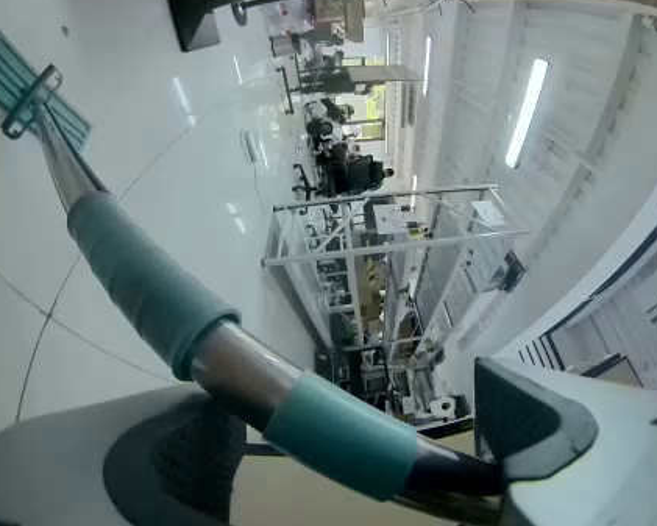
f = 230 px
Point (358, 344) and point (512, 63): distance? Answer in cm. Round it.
405 centimetres
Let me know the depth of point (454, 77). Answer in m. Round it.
2.93 metres
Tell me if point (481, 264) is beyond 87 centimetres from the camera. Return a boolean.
true
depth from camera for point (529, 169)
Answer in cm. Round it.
202 centimetres
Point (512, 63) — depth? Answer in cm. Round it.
171 centimetres
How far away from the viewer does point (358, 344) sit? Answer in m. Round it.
2.93 metres
